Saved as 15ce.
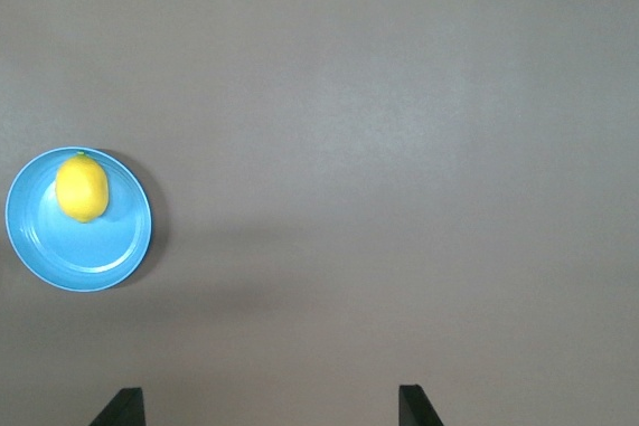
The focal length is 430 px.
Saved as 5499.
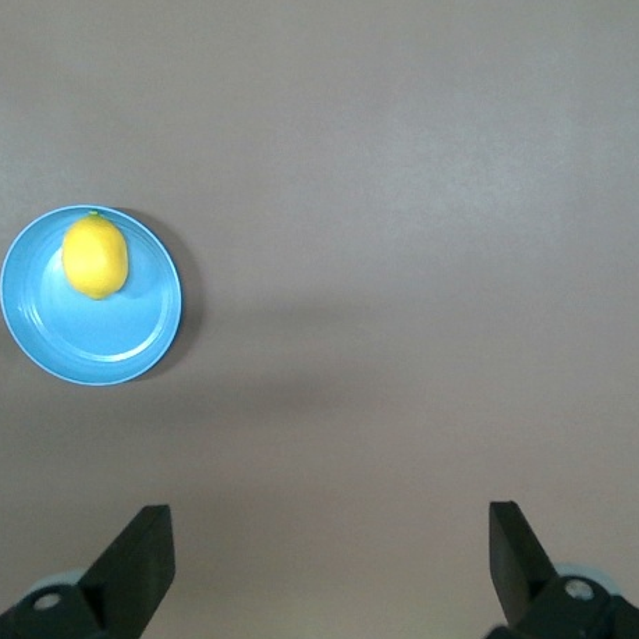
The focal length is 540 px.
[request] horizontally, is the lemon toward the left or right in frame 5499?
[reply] left
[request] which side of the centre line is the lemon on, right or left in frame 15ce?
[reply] left
